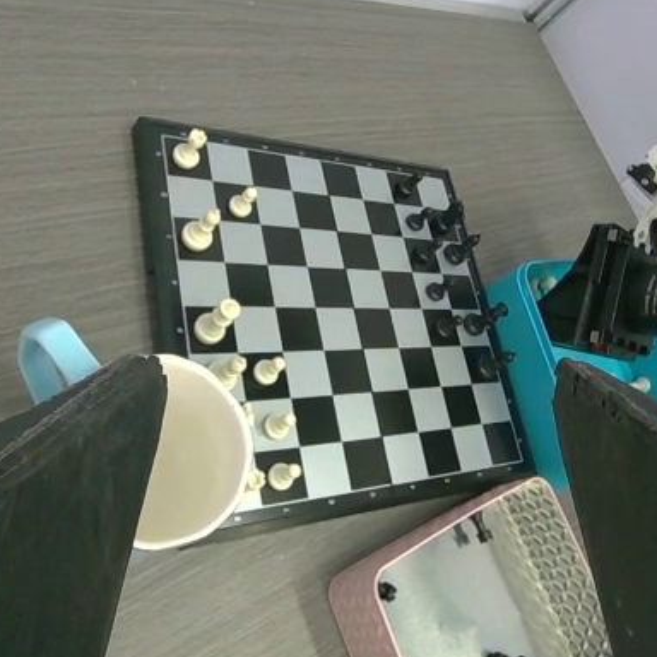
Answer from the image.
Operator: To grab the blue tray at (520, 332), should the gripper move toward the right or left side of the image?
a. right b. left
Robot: a
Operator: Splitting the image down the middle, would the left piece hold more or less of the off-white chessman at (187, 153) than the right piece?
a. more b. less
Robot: a
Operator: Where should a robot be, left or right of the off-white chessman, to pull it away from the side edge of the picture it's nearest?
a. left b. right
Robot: b
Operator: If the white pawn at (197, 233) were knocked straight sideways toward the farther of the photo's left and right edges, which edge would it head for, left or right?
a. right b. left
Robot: a
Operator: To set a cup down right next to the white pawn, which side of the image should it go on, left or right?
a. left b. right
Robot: a
